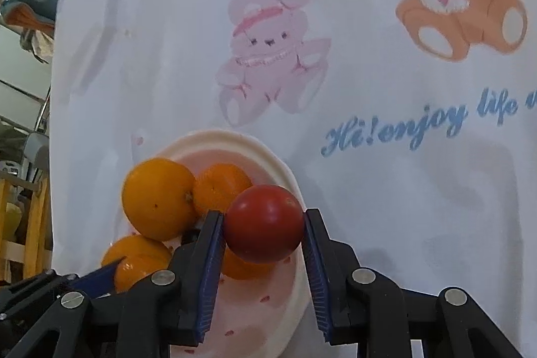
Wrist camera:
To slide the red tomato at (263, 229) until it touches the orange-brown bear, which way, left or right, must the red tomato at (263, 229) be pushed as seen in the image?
Right.

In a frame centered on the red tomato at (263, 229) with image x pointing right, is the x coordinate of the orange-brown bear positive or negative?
Positive.

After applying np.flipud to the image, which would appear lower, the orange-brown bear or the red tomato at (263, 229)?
The orange-brown bear.

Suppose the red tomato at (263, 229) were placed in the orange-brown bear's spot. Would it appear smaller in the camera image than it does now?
Yes.

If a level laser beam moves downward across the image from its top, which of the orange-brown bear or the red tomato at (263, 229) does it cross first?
The orange-brown bear.

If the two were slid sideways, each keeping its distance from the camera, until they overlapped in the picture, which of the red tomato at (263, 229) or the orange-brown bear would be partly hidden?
The orange-brown bear.

